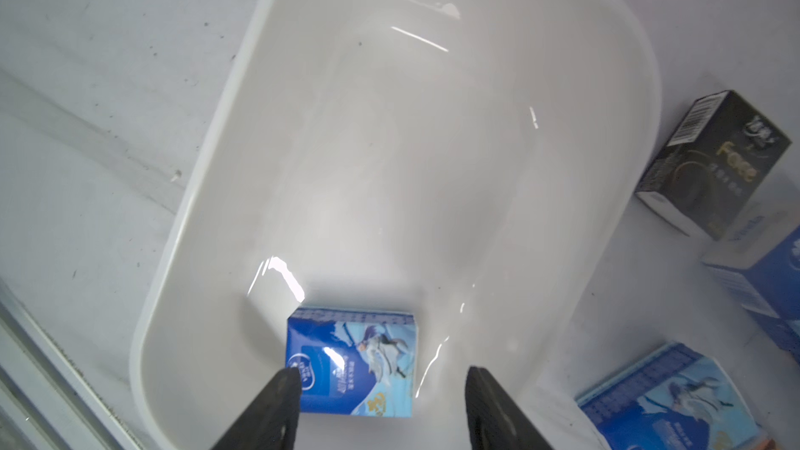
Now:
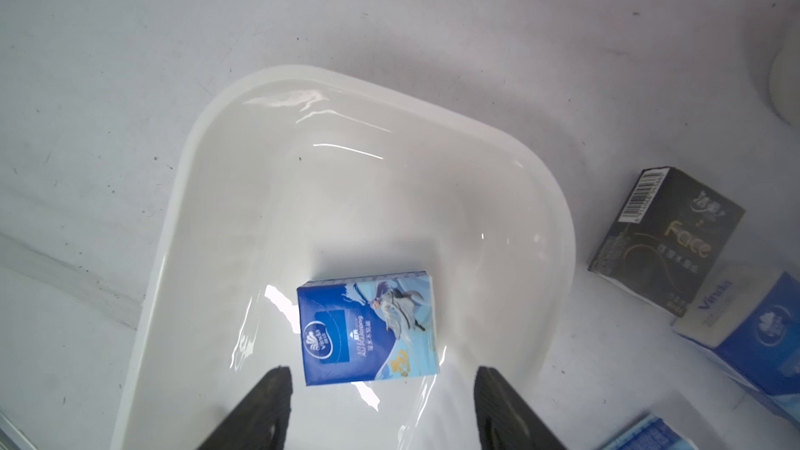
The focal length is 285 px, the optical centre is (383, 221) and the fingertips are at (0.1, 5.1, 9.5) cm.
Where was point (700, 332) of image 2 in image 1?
[731, 259]
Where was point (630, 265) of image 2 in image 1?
[680, 181]
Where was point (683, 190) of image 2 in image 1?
[739, 114]
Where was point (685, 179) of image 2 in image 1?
[741, 103]
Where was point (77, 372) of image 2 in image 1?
[93, 245]
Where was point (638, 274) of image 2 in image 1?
[685, 192]
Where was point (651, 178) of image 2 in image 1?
[707, 103]
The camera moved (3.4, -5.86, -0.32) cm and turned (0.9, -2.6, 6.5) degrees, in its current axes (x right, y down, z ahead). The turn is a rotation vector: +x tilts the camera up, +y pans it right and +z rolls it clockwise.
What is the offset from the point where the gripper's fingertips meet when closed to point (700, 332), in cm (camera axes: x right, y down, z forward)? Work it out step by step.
Same point in image 1: (731, 259)
Lens distortion: small
With the camera's turn undone = (731, 259) rotated by (-0.9, 2.6, -6.5) degrees = (768, 223)
Parallax in y = 223 − 332 = -109 px
Pixels from centre = 223 − 221 = 2 px
Depth = (focal length × move down − pixels from centre × move ahead) / parallax = (285 × (-5.86) − 2 × (-0.32)) / (-109) = (-1670.1 − (-0.64)) / (-109) = -1669.46 / (-109) = 15.3 cm
Right of the camera ≈ 17.1 cm
Down from the camera ≈ 5.6 cm
Offset = (right, down, depth) − fingertips = (17.1, 5.6, 15.3) − (0.1, 5.1, 9.5) = (17.0, 0.5, 5.8) cm
Between the fingers? no
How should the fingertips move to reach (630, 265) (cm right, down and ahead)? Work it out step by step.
Same point in image 1: (680, 181)
Lens distortion: small
With the camera's turn undone = (680, 181) rotated by (-0.9, 2.6, -6.5) degrees = (701, 148)
Parallax in y = 148 − 265 = -117 px
Pixels from centre = 148 − 221 = -73 px
Depth = (focal length × move down − pixels from centre × move ahead) / parallax = (285 × (-5.86) − (-73) × (-0.32)) / (-117) = (-1670.1 − 23.36) / (-117) = -1693.46 / (-117) = 14.5 cm
Right of the camera = (x − centre x) × depth / focal length = (630 − 383) × 14.5 / 285 = 12.6 cm
Down from the camera = (y − centre y) × depth / focal length = (265 − 221) × 14.5 / 285 = 2.2 cm
Offset = (right, down, depth) − fingertips = (12.6, 2.2, 14.5) − (0.1, 5.1, 9.5) = (12.5, -2.9, 5.0) cm
Between the fingers? no
